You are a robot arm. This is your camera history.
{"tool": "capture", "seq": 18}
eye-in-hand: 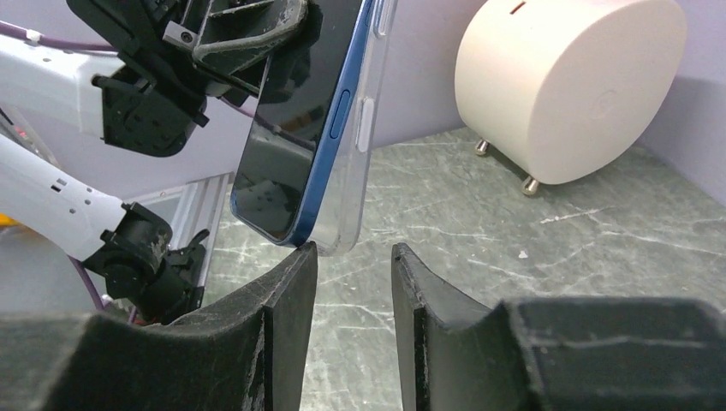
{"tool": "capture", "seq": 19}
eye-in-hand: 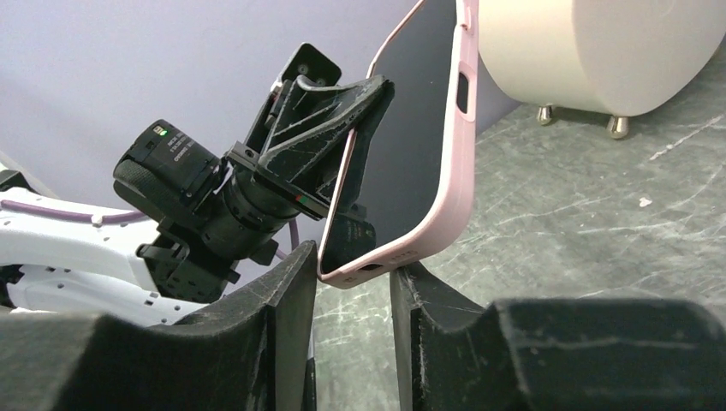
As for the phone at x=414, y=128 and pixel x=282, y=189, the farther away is pixel x=282, y=189.
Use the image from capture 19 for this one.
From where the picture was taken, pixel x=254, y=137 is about 23.6 centimeters away.
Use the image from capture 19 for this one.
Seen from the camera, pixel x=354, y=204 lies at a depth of 14.5 centimeters.
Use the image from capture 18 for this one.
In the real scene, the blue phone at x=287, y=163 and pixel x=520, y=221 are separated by 44.4 centimeters, point to point.
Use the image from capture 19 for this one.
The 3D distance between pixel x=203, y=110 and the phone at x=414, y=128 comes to 58.5 centimeters.
